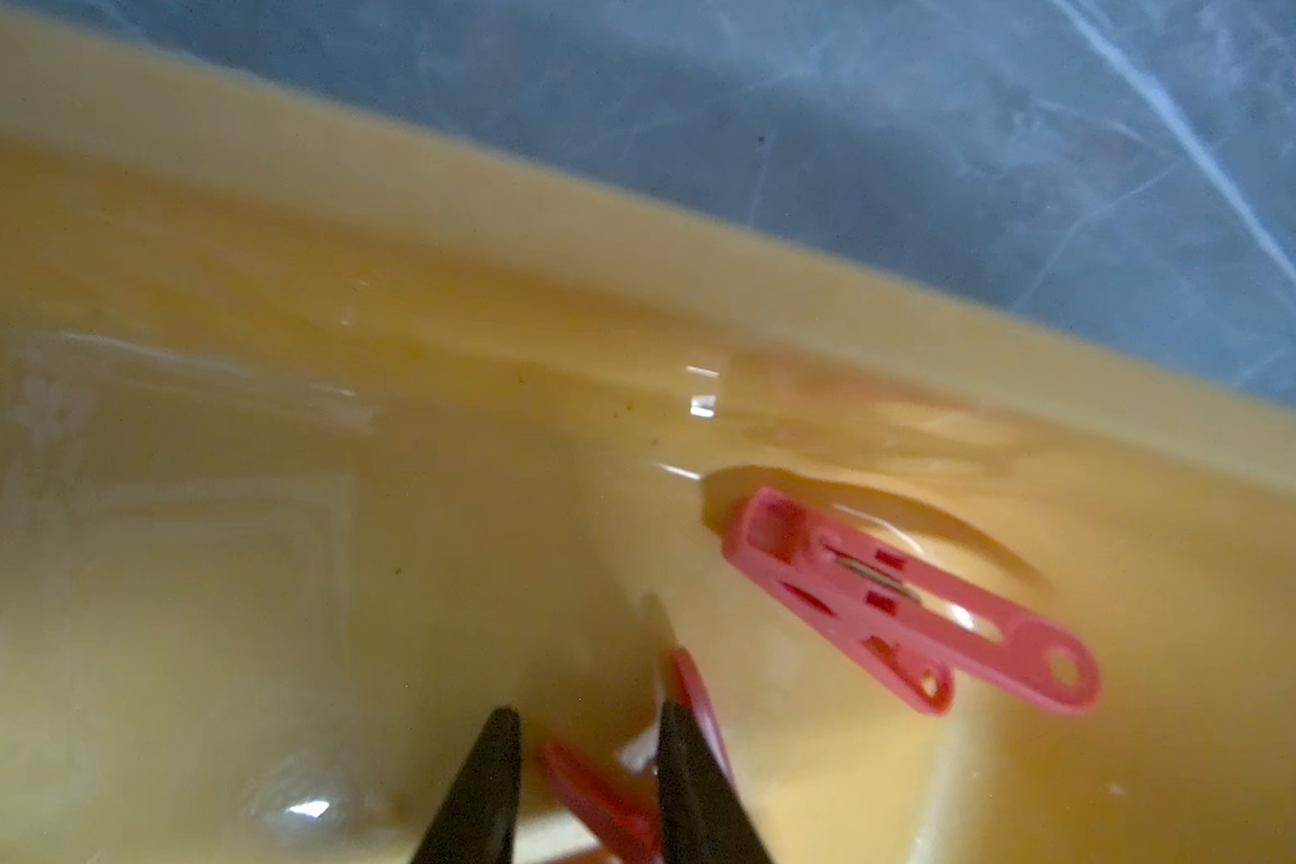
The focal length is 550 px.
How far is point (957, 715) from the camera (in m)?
0.11
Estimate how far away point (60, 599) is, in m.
0.08
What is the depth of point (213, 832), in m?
0.09
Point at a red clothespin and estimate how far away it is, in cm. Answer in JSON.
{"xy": [858, 588], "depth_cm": 9.1}
